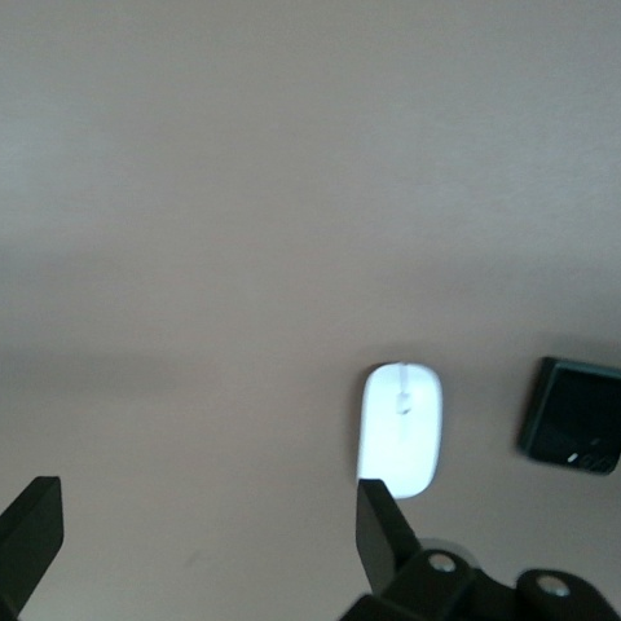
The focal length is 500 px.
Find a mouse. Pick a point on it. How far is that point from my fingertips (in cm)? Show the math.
Where the fingertips would meet: pixel (209, 505), depth ~ 16.4 cm
Mouse: pixel (399, 449), depth ~ 38.3 cm
Ahead = object depth - fingertip depth = 38.3 - 16.4 = 21.9 cm
Right of the fingertips ~ 13.2 cm
Down from the fingertips ~ 4.0 cm
Straight-line distance = sqrt(ahead**2 + right**2 + down**2) = sqrt(21.9**2 + 13.2**2 + 4.0**2) = 25.9 cm
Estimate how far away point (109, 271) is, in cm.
38.9
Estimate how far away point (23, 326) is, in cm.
40.1
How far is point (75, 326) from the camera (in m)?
0.399
